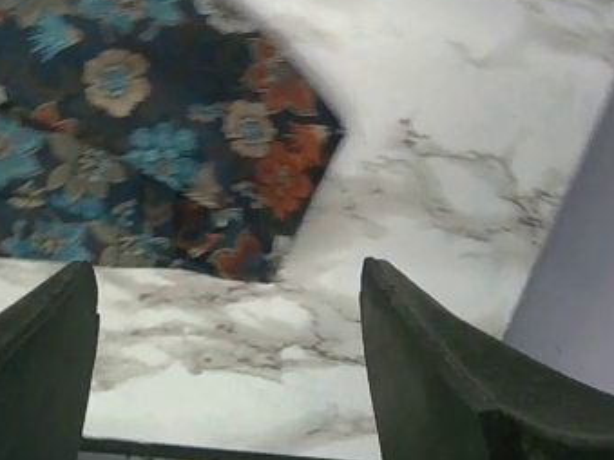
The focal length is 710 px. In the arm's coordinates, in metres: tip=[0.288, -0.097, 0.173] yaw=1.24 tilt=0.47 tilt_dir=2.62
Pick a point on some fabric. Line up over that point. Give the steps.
Fabric: pixel (156, 138)
Where the gripper would land: (204, 76)
Error right in the picture ≈ -0.021 m
Error up in the picture ≈ -0.025 m
Picture right, in the arm's axes = (cos(yaw), sin(yaw)) = (cos(1.24), sin(1.24)) = (0.325, 0.946)
Picture up, in the arm's axes = (-sin(yaw), cos(yaw)) = (-0.946, 0.325)
Move = error right × picture right + error up × picture up = -0.021 × (0.325, 0.946) + (-0.025) × (-0.946, 0.325) = (0.017, -0.028) m
New position = tip + move = (0.288, -0.097) + (0.017, -0.028) = (0.305, -0.125) m
Length of the move = √(0.017² + (-0.028)²) = 0.033 m
Lined up to begin with (within 0.02 m)? 0.033 ≥ 0.02, so no
